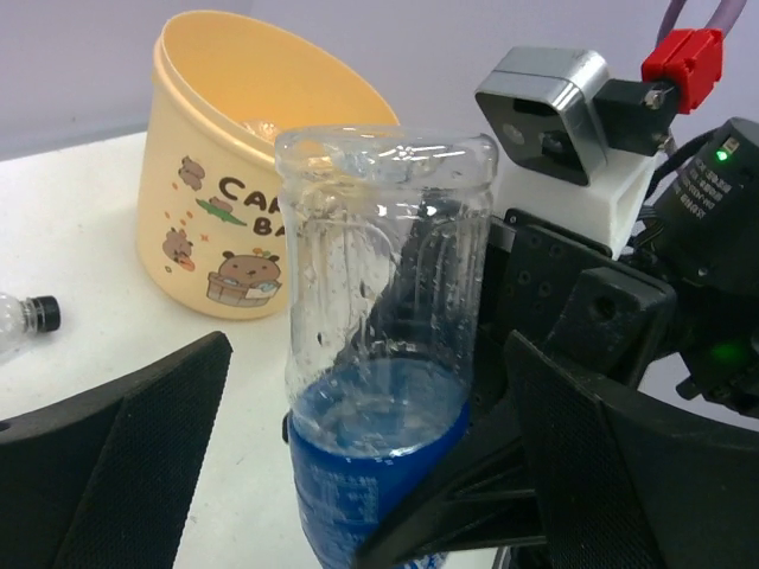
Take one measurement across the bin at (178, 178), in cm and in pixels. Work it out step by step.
True size ≈ 30.9 cm
Opposite edges: (154, 282), (302, 39)
Size in pixels = √((302 - 154)² + (282 - 39)²) = 285 px
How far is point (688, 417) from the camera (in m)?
0.080
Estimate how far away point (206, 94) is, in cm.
47.9
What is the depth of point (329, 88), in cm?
52.8
